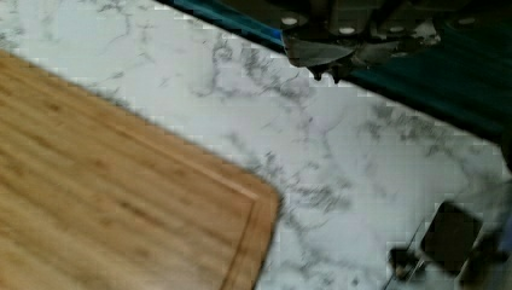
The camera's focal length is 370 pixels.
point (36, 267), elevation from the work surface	1.8 cm
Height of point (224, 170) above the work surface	1.8 cm
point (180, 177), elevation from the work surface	1.8 cm
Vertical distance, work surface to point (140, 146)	1.8 cm
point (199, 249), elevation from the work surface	1.8 cm
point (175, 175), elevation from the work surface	1.8 cm
